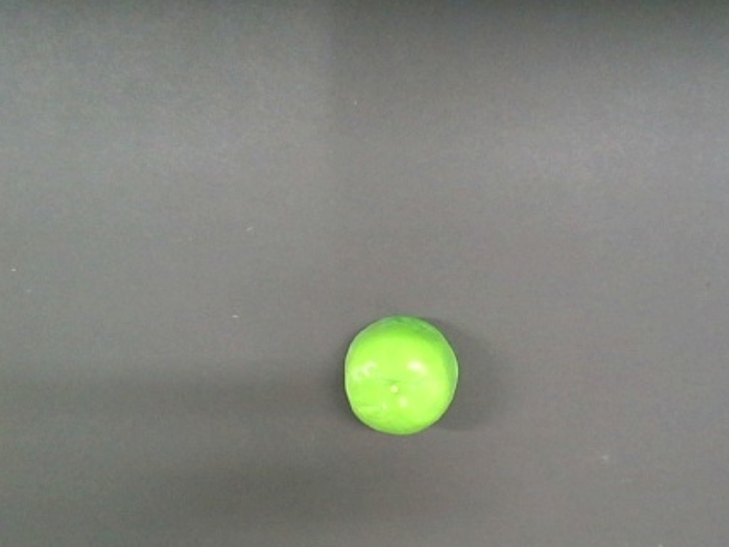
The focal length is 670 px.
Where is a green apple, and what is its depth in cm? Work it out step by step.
Location: (400, 376)
Opposite edges: (401, 316), (401, 434)
Size in the image = 434 - 316 = 118 px
True size: about 7.7 cm
Distance = focal length * true size / size in the image = 670 * 7.7 / 118 = 43.7 cm
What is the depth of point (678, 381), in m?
0.482
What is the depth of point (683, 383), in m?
0.482
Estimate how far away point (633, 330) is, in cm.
47.5
